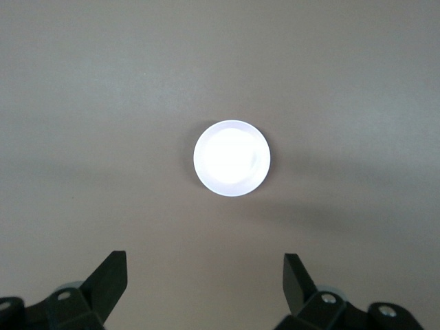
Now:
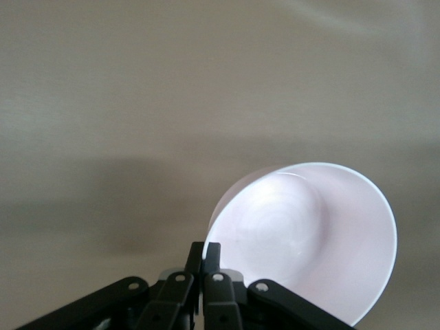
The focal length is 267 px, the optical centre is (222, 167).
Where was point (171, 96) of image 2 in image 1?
[403, 71]
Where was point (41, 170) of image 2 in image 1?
[303, 115]
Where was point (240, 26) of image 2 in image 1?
out of view
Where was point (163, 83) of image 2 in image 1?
[399, 61]
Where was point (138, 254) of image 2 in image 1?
[350, 186]
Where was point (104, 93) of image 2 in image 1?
[355, 65]
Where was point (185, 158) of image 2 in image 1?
[401, 120]
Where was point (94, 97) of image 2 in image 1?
[348, 67]
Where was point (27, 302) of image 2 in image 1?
[274, 202]
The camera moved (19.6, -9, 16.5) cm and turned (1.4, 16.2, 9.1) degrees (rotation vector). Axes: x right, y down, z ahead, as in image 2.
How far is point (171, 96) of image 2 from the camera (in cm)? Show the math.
Same point in image 1: (403, 71)
Lens distortion: small
Without the rotation = (403, 71) rotated by (-1.4, -16.2, -9.1) degrees = (294, 71)
Shift in x = 294 − 171 = 123 px
Pixels from centre = 294 − 222 = 72 px
Depth = (focal length × move right − pixels from centre × move ahead) ÷ shift = (267 × 19.6 − 72 × 16.5) ÷ 123 = (5233.2 − 1188) ÷ 123 = 4045.2 ÷ 123 = 32.9 cm
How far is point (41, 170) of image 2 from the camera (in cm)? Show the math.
Same point in image 1: (303, 115)
Lens distortion: small
Without the rotation = (303, 115) rotated by (-1.4, -16.2, -9.1) degrees = (217, 118)
Shift in x = 217 − 41 = 176 px
Pixels from centre = 217 − 222 = -5 px
Depth = (focal length × move right − pixels from centre × move ahead) ÷ shift = (267 × 19.6 − (-5) × 16.5) ÷ 176 = (5233.2 − (-82.5)) ÷ 176 = 5315.7 ÷ 176 = 30.2 cm
